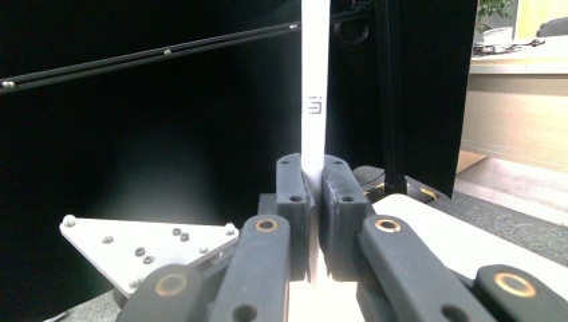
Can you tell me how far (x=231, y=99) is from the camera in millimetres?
1240

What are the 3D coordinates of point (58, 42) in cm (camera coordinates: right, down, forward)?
(-69.9, -36.5, 89.7)

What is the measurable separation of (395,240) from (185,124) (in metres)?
1.195

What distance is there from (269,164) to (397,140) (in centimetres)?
71.0

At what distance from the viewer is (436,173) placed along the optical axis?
1446 millimetres

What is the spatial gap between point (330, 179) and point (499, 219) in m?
1.741

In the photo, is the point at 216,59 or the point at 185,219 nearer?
the point at 216,59

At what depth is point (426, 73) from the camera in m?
1.303

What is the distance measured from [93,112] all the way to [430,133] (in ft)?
4.652

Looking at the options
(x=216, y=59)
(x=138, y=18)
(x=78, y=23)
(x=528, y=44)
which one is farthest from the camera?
(x=528, y=44)

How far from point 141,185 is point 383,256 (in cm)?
123.4

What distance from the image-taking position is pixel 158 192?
1.188 m

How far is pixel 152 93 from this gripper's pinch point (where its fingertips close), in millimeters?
1110

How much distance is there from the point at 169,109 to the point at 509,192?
5.931 feet

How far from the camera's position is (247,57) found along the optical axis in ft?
4.009

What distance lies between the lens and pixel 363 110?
1.697 meters

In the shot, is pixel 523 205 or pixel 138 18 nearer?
pixel 138 18

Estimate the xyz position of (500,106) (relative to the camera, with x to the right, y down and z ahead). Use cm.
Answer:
(105.6, -25.9, 140.2)

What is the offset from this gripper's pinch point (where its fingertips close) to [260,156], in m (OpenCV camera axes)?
(-0.117, -0.024, 1.283)

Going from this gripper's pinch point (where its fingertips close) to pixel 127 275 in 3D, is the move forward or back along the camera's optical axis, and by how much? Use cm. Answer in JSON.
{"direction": "forward", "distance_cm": 2.5}

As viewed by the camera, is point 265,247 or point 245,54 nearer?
point 265,247

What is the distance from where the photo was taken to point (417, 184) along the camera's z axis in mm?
1753

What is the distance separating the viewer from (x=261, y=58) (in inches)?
49.55

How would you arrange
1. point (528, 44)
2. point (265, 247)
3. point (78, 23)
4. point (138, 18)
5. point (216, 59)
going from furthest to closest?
point (528, 44) > point (216, 59) > point (138, 18) > point (78, 23) > point (265, 247)

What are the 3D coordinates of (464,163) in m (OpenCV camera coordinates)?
(1.168, 0.020, 1.867)

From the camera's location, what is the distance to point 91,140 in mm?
1013

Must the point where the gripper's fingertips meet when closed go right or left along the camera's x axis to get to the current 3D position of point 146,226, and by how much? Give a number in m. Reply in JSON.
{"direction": "left", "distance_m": 0.085}
